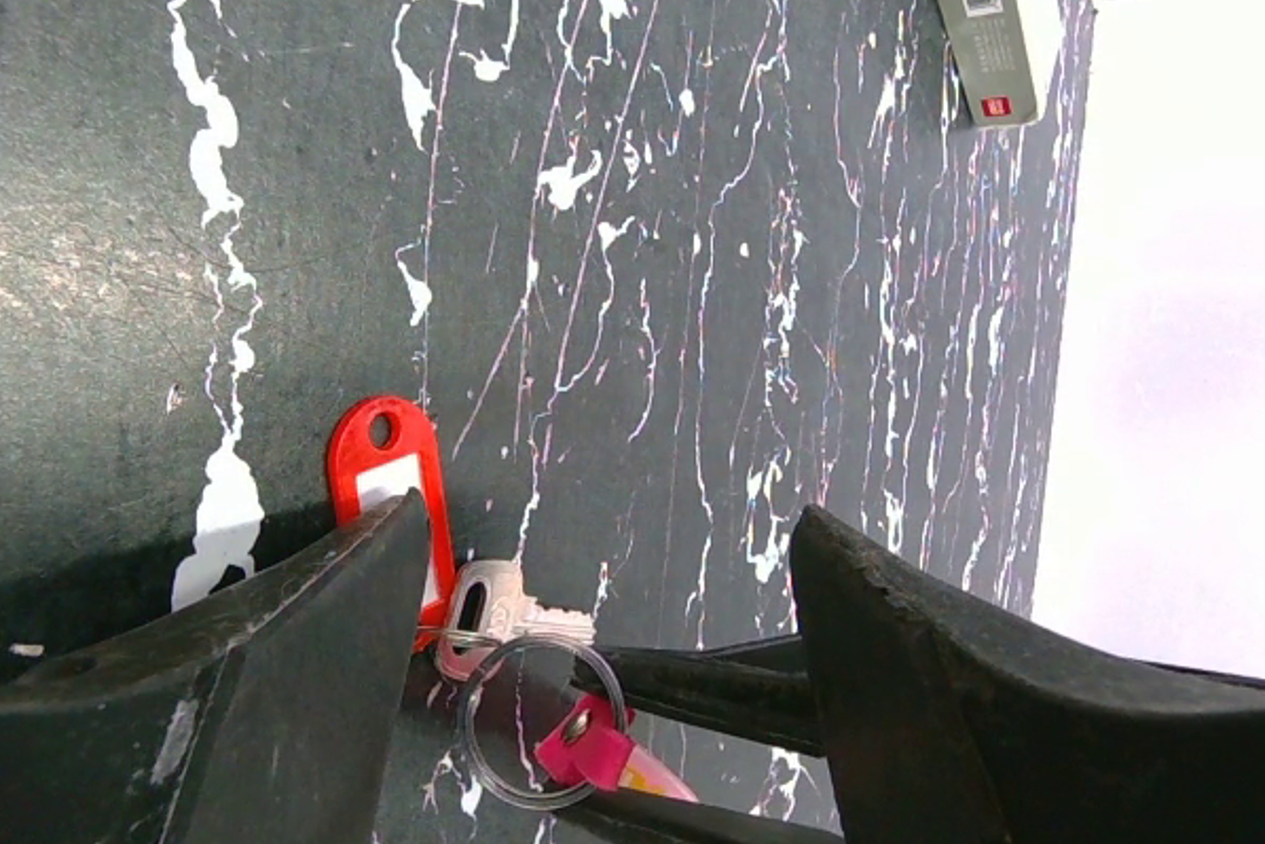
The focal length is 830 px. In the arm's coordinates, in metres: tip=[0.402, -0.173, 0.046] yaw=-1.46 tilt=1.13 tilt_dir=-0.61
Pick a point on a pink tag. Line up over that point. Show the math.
Pink tag: pixel (591, 754)
Where the gripper would land: (478, 496)
Offset right in the picture ≈ -0.008 m (as if seen from straight overhead; perspective puts the point's pixel right of the landing spot)
Offset up in the picture ≈ -0.040 m
Picture right, in the arm's axes = (cos(yaw), sin(yaw)) = (cos(-1.46), sin(-1.46)) = (0.111, -0.994)
Picture up, in the arm's axes = (-sin(yaw), cos(yaw)) = (0.994, 0.111)
Move = offset right * picture right + offset up * picture up = -0.008 * (0.111, -0.994) + (-0.040) * (0.994, 0.111) = (-0.041, 0.004) m
Target = tip + move = (0.402, -0.173) + (-0.041, 0.004) = (0.361, -0.169) m
Distance to move = sqrt((-0.041)^2 + 0.004^2) = 0.041 m
Lined up to begin with (within 0.02 m)? 0.041 >= 0.02, so no
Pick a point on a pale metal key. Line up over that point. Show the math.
Pale metal key: pixel (506, 618)
Where the gripper would land: (478, 496)
Offset right in the picture ≈ 0.003 m
Offset up in the picture ≈ -0.026 m
Picture right, in the arm's axes = (cos(yaw), sin(yaw)) = (cos(-1.46), sin(-1.46)) = (0.111, -0.994)
Picture up, in the arm's axes = (-sin(yaw), cos(yaw)) = (0.994, 0.111)
Move = offset right * picture right + offset up * picture up = 0.003 * (0.111, -0.994) + (-0.026) * (0.994, 0.111) = (-0.026, -0.006) m
Target = tip + move = (0.402, -0.173) + (-0.026, -0.006) = (0.376, -0.179) m
Distance to move = sqrt((-0.026)^2 + (-0.006)^2) = 0.027 m
Lined up to begin with (within 0.02 m)? 0.027 >= 0.02, so no
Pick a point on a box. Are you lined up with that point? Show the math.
Box: pixel (993, 9)
Where the gripper would land: (478, 496)
Offset right in the picture ≈ 0.283 m
Offset up in the picture ≈ 0.168 m
Picture right, in the arm's axes = (cos(yaw), sin(yaw)) = (cos(-1.46), sin(-1.46)) = (0.111, -0.994)
Picture up, in the arm's axes = (-sin(yaw), cos(yaw)) = (0.994, 0.111)
Move = offset right * picture right + offset up * picture up = 0.283 * (0.111, -0.994) + 0.168 * (0.994, 0.111) = (0.198, -0.263) m
Target = tip + move = (0.402, -0.173) + (0.198, -0.263) = (0.600, -0.436) m
Distance to move = sqrt(0.198^2 + (-0.263)^2) = 0.329 m
Lined up (within 0.02 m)? 0.329 >= 0.02, so no
